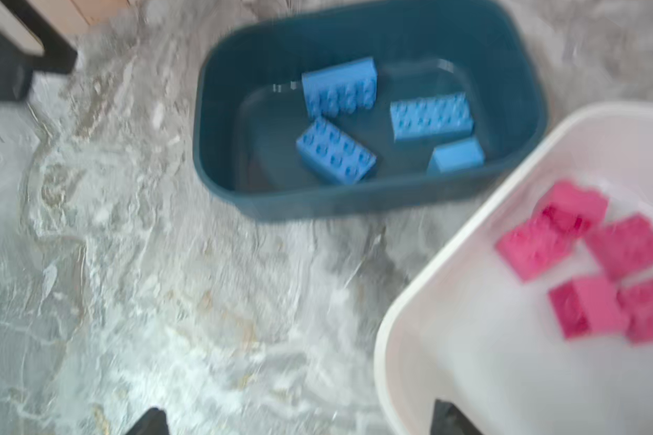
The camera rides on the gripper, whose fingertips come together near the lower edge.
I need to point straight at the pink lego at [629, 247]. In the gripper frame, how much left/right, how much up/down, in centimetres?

22.1 cm right, 2.8 cm down

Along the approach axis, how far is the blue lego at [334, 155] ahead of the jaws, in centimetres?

About 21.8 cm

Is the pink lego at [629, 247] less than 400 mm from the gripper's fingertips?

Yep

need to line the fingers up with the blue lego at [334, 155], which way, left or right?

Right

